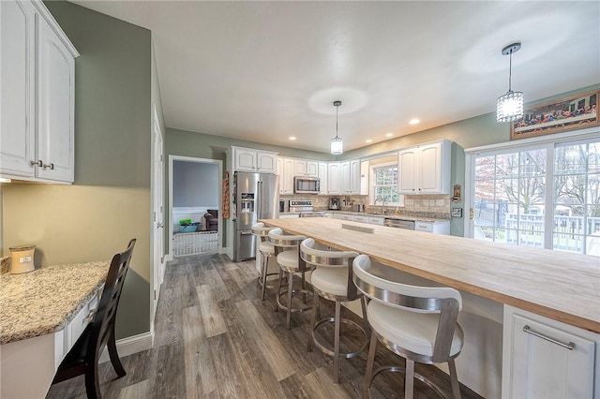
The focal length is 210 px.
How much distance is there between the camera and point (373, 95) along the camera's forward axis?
8.77 feet

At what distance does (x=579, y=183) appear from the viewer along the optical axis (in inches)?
98.9

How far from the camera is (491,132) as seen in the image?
124 inches

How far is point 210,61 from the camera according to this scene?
81.3 inches

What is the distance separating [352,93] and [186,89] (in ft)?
6.87

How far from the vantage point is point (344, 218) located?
5461 millimetres

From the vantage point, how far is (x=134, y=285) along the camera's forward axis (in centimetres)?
168

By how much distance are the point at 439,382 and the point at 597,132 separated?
326cm

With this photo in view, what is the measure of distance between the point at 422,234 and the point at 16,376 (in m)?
2.67

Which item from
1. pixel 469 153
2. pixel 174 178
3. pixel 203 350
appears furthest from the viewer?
pixel 174 178

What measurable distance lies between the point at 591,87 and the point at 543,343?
11.4 feet

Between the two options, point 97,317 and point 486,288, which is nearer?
point 486,288

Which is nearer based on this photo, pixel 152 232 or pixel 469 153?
pixel 152 232

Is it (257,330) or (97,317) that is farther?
(257,330)

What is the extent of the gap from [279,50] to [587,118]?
3.58 meters

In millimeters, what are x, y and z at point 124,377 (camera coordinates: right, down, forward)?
(-1224, 1243, 1456)

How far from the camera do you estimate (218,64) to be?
2.10 metres

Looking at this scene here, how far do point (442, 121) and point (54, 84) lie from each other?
4552 mm

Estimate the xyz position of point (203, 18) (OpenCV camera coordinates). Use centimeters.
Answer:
(-72, -137, 158)

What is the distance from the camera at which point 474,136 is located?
333 cm

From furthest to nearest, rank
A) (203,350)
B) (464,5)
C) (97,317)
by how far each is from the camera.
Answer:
(203,350), (464,5), (97,317)

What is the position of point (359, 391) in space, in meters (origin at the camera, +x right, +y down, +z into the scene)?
(0.39, 1.24, 1.36)

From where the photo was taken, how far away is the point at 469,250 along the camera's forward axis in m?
1.45
